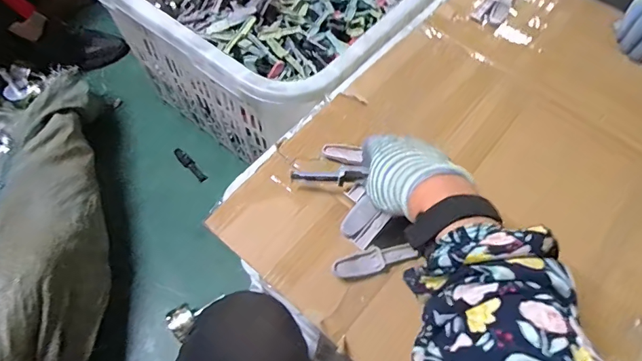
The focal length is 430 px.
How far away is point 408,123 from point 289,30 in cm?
55.5

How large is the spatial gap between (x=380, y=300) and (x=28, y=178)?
0.66 meters

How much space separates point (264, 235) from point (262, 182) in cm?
6.2

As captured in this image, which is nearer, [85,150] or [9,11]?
[85,150]

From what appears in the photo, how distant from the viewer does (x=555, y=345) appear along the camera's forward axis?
0.22 metres

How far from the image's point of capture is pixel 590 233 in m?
0.48

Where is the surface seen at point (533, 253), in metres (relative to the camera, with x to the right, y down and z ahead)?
(0.132, 0.045, 0.265)

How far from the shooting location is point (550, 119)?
1.819 feet

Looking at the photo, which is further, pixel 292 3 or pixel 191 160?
pixel 292 3

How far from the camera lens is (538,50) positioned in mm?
621

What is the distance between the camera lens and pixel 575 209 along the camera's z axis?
0.49 metres

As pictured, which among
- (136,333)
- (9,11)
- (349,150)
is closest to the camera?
(349,150)

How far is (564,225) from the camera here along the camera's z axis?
482 mm

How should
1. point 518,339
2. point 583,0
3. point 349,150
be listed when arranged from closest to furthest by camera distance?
point 518,339 → point 349,150 → point 583,0

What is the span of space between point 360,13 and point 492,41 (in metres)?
0.50

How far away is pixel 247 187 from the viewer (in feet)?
1.59

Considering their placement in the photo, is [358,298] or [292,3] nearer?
[358,298]

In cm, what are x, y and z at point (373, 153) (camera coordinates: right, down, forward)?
(5.1, -2.7, 41.7)

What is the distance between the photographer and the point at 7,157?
0.73m

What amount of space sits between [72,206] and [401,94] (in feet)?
1.92

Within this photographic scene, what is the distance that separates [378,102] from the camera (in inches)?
21.62

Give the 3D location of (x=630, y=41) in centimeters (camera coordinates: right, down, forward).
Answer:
(44.2, -20.0, 61.0)

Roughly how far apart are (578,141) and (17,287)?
78.5 cm
